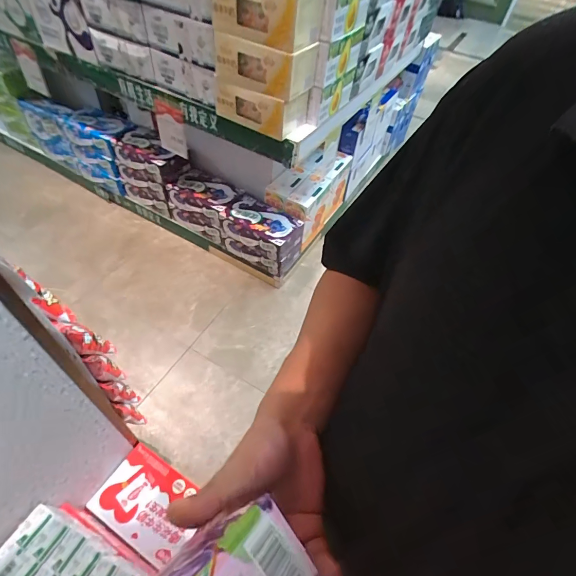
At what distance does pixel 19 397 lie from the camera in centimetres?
55.5

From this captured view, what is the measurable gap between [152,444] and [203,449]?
185 mm

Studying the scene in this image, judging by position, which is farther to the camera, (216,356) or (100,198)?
(100,198)

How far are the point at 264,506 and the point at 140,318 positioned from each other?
145.1cm

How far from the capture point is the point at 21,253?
4.950 feet

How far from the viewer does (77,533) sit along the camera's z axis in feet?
2.229

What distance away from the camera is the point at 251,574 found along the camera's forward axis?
0.177 metres

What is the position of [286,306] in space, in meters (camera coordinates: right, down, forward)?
(-0.009, 0.090, 1.695)

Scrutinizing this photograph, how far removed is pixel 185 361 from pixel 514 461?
4.360ft

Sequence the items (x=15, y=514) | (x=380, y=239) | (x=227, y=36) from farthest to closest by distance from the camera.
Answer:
1. (x=227, y=36)
2. (x=15, y=514)
3. (x=380, y=239)

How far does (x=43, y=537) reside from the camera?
668 millimetres

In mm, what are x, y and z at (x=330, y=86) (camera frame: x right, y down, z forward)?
(135, -640, 1121)

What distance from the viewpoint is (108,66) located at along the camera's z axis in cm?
133.8

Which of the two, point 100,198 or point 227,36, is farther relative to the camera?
point 100,198

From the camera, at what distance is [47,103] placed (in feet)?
5.713

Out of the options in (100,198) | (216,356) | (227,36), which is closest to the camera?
(227,36)

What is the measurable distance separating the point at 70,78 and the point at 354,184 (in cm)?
146.5

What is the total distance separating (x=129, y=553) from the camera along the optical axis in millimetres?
744

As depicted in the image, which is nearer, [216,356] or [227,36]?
[227,36]

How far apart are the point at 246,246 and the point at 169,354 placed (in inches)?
22.92

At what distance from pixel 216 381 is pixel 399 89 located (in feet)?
5.753

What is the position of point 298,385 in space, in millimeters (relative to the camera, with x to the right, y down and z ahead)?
(10, 94, 340)

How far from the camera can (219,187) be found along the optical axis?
1.679 meters
